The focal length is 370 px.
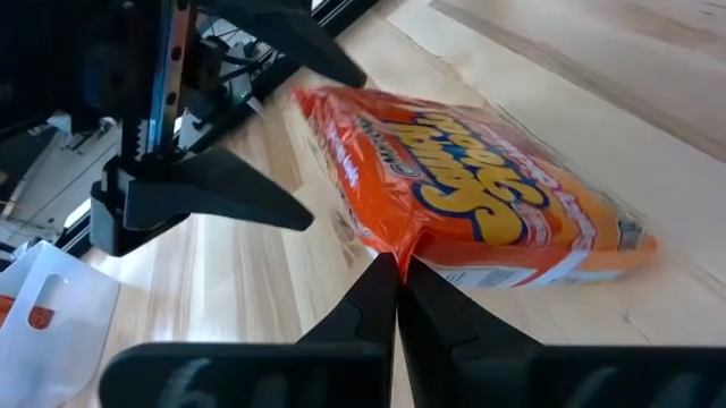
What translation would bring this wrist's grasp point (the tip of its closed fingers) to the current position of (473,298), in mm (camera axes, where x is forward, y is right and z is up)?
(71, 43, -26)

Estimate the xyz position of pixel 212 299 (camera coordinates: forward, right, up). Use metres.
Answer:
(0.300, -0.125, -0.076)

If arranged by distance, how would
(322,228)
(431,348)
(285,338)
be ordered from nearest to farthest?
(431,348) → (285,338) → (322,228)

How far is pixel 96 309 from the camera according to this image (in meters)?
0.369

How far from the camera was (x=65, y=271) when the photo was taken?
0.359 m

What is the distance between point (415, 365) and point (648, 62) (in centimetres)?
21.4

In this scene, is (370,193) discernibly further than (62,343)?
No

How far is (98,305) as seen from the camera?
37.2 centimetres

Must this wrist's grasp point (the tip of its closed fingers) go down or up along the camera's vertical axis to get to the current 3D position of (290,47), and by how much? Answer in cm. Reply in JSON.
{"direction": "up", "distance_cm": 7.4}

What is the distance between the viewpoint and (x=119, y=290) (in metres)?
0.402

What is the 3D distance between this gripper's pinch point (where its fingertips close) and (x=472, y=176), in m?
0.045

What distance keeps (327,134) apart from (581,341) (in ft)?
0.430

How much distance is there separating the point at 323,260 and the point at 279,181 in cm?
11.9

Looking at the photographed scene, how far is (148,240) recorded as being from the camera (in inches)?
7.81

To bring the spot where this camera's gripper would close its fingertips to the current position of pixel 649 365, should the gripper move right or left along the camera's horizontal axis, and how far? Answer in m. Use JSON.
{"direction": "right", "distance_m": 0.018}

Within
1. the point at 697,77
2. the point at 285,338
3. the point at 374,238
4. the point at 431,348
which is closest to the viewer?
the point at 431,348

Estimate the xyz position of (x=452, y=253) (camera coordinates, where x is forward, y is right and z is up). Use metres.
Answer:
(0.103, 0.024, -0.013)

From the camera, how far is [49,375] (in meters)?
0.313

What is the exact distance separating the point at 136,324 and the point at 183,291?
64mm

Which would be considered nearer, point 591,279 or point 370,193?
point 370,193

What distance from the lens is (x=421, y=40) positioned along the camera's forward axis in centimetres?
33.7

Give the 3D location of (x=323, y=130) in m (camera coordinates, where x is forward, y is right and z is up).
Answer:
(0.149, -0.017, 0.031)

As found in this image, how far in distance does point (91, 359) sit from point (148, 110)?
308mm

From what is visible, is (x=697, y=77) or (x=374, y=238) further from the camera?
(x=697, y=77)

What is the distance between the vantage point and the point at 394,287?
0.081m

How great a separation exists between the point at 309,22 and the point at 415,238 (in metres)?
0.089

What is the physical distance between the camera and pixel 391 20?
0.389 m
